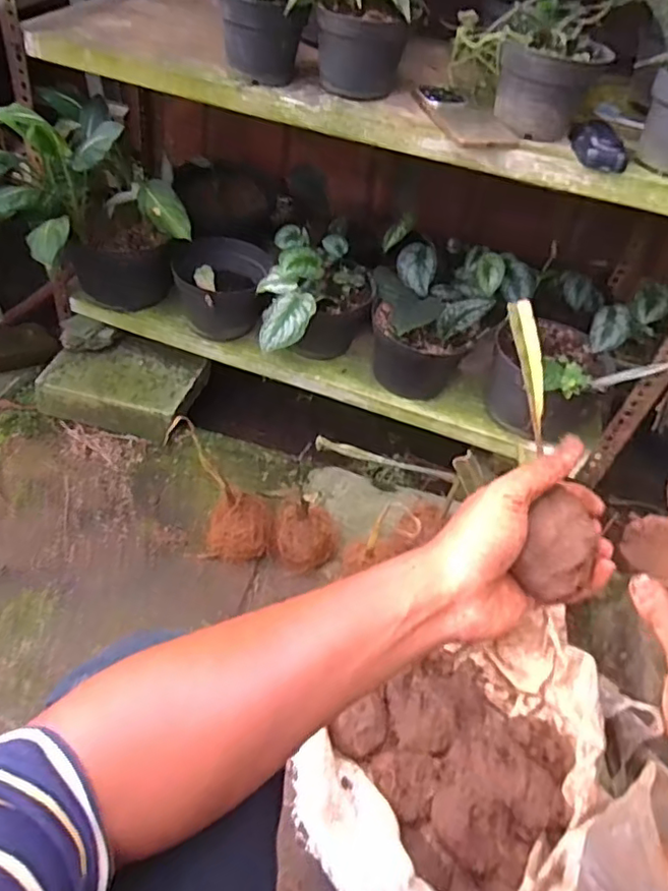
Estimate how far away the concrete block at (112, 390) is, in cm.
114.8
